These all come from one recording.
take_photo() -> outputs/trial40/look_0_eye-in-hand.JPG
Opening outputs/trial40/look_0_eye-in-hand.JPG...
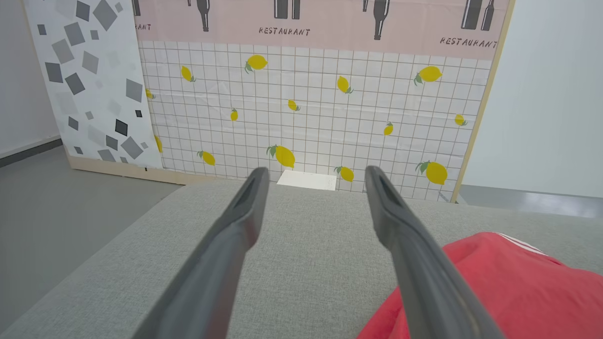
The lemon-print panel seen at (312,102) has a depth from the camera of 0.869 m.
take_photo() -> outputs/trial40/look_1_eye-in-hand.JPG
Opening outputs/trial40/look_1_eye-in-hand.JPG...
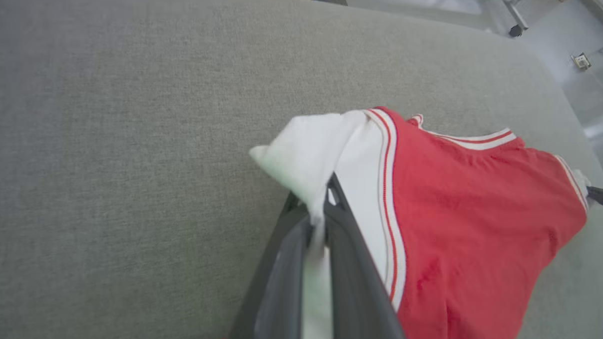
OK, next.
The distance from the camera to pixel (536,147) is 0.306 m.
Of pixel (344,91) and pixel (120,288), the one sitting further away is pixel (344,91).
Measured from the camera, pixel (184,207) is 0.150 m away.
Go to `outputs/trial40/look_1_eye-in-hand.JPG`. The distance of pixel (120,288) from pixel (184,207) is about 0.052 m.
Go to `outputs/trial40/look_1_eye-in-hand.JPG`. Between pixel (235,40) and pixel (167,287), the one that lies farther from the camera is pixel (235,40).
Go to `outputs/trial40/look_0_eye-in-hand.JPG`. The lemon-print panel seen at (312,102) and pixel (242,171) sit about 0.429 m from each other.
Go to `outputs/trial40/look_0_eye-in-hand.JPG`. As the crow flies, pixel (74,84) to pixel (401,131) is 1.345 m.
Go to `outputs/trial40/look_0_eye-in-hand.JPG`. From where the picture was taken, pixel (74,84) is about 0.991 m away.
